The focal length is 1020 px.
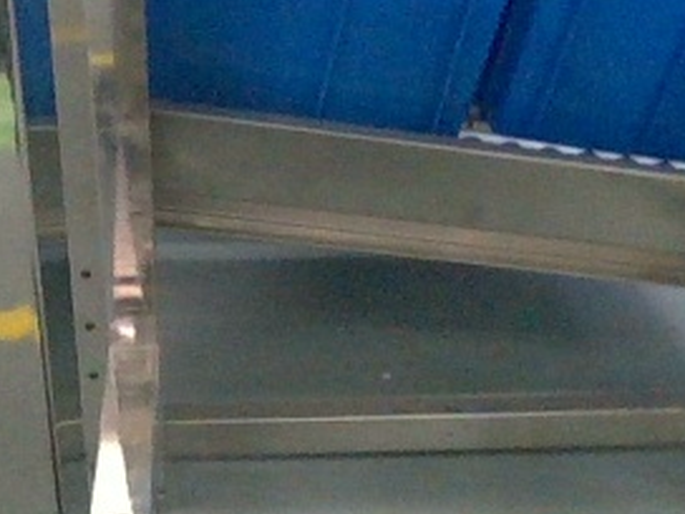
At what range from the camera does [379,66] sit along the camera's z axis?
0.850 meters

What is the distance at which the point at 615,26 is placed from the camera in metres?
0.874

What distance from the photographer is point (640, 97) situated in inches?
35.96

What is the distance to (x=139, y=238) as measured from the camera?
69.7cm

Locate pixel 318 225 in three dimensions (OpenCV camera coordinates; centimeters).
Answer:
(-2.3, -2.7, 86.0)

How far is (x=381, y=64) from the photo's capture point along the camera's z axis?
2.791 ft

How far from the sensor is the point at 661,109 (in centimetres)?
92.5

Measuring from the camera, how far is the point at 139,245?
0.695m

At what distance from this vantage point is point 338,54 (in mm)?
838

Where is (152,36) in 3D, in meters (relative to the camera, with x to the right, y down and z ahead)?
(-0.155, -0.179, 0.804)

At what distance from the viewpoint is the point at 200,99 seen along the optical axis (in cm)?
84.1

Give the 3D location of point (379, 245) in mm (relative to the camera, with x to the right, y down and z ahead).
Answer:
(28, -10, 880)
